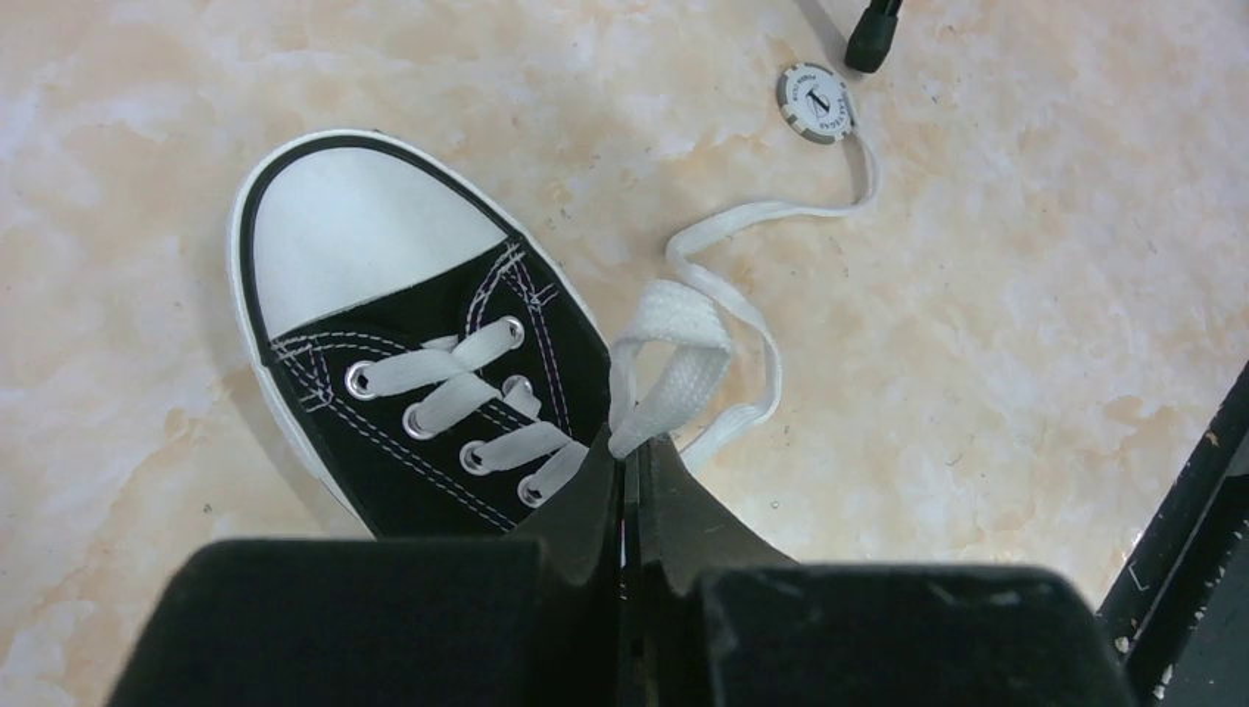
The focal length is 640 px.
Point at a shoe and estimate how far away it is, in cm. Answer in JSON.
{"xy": [427, 349], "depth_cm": 15.8}
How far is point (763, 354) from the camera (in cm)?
24.6
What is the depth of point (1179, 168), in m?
0.38
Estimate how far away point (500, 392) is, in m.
0.17
